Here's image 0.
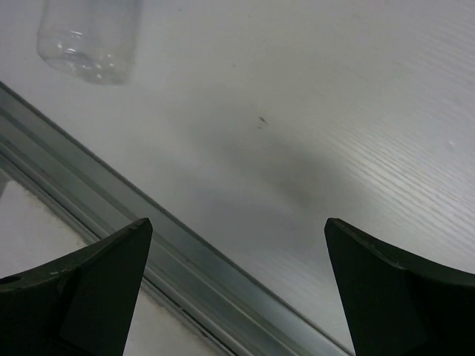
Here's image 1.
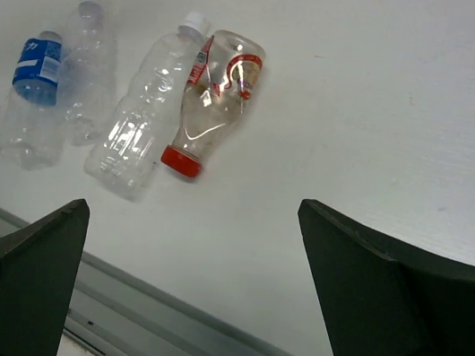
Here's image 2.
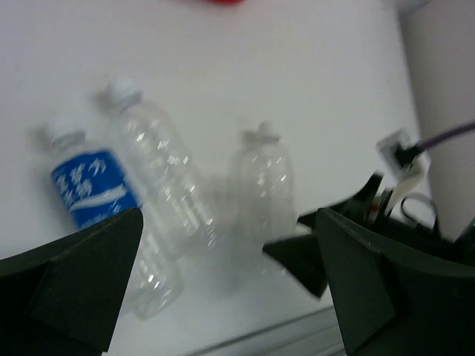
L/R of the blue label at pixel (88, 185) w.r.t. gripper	Left.
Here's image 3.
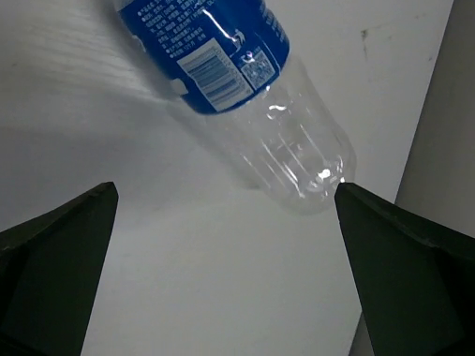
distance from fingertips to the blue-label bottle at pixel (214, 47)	6.1 centimetres.
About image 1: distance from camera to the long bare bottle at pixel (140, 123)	41.3 centimetres.
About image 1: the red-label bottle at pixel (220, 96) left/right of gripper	Right.
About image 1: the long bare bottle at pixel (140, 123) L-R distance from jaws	Left: 6.1 centimetres.
